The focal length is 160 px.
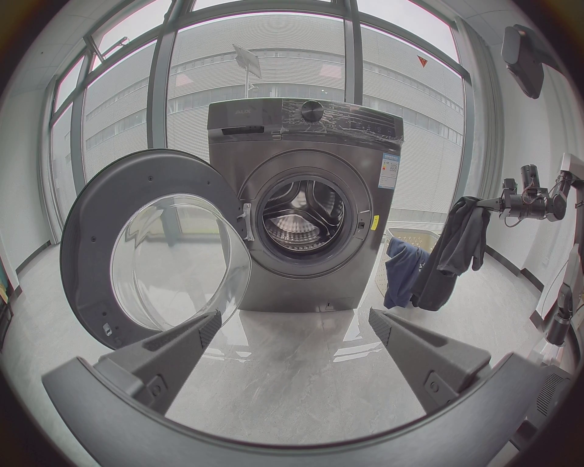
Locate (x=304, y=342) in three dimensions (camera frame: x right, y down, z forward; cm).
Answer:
(5.4, 45.9, 57.9)

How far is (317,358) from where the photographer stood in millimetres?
513

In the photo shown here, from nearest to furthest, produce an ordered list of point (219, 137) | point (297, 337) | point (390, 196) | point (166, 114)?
point (219, 137) < point (390, 196) < point (297, 337) < point (166, 114)

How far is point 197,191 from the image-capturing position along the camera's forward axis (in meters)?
0.295

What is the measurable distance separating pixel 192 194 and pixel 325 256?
0.462 m

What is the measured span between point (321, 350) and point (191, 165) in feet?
2.439

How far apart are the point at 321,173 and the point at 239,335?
71.0cm

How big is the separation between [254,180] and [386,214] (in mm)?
450

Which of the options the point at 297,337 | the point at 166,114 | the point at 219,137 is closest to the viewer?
the point at 219,137

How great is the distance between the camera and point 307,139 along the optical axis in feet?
1.287

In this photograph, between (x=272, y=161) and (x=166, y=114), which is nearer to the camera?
(x=272, y=161)

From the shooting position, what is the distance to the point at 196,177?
0.282 m

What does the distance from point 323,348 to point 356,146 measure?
741 mm

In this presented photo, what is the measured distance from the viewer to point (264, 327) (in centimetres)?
64.1

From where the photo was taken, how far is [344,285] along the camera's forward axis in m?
0.634

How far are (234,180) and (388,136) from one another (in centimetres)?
47.8

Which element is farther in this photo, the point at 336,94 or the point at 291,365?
the point at 336,94

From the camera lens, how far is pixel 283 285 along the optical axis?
623mm

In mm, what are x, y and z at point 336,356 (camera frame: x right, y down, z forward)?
(181, 493, 516)

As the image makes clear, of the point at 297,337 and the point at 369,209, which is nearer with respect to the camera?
the point at 369,209

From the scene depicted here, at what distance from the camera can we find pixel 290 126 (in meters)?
0.370

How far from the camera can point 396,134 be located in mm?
373

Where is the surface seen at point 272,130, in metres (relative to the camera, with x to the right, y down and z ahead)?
(-0.050, -0.277, 0.377)
